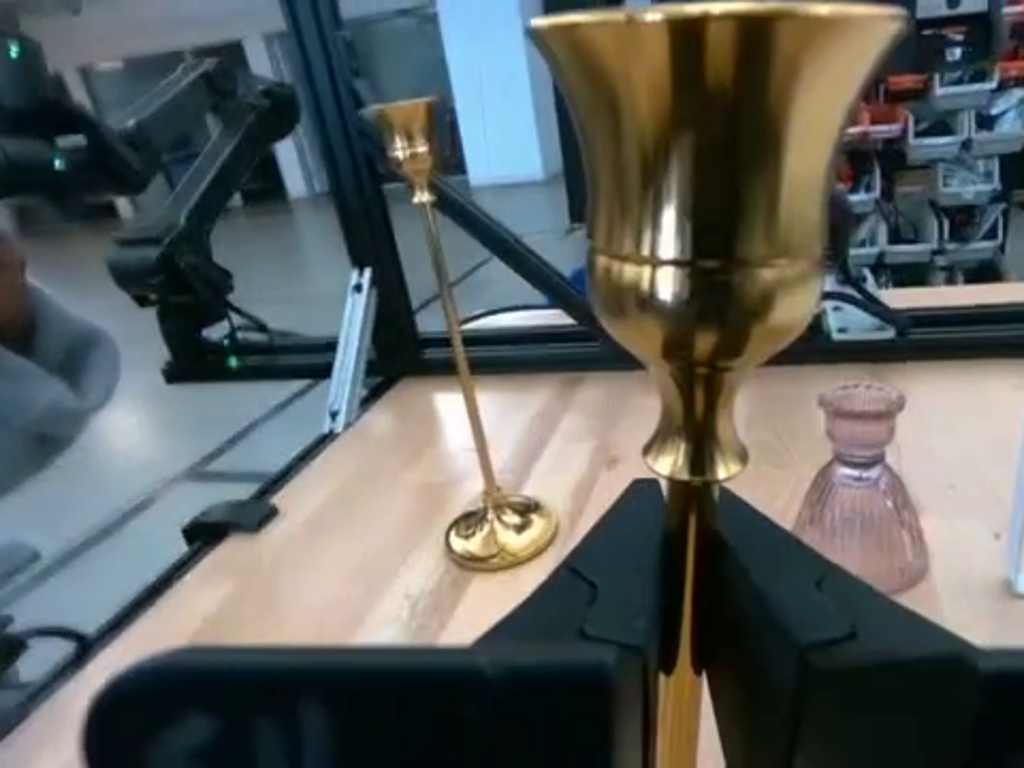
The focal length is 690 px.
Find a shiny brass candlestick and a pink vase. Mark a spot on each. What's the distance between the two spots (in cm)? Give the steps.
Shiny brass candlestick: at (502, 532), depth ≈ 39.0 cm
Pink vase: at (858, 523), depth ≈ 32.7 cm
Difference in the image plane ≈ 17.9 cm
Depth difference = 39.0 - 32.7 = 6.3 cm
Straight-line distance = sqrt(difference in the image plane^2 + depth difference^2) = sqrt(17.9^2 + 6.3^2) = 19.0 cm
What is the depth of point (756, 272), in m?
0.078
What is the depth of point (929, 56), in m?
1.798
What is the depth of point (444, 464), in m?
0.495
